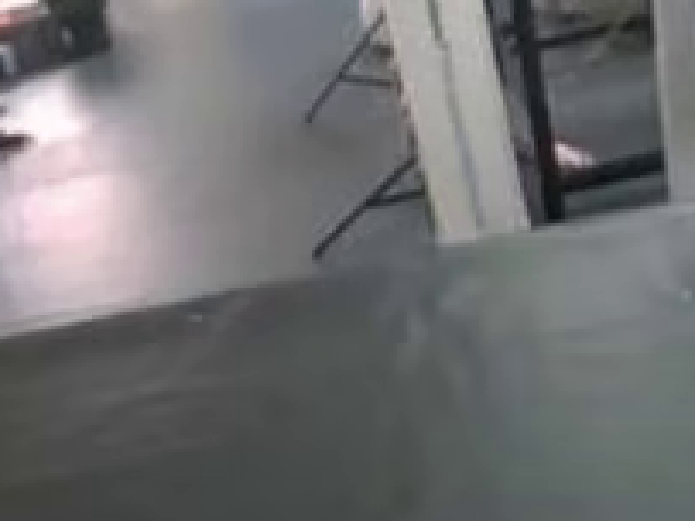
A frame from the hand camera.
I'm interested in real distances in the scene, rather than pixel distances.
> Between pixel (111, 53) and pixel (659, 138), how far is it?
Roughly 2.93m
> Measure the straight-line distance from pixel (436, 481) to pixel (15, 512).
Roughly 0.21m
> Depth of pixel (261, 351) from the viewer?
Roughly 0.64m
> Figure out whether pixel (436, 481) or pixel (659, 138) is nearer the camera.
Pixel (436, 481)
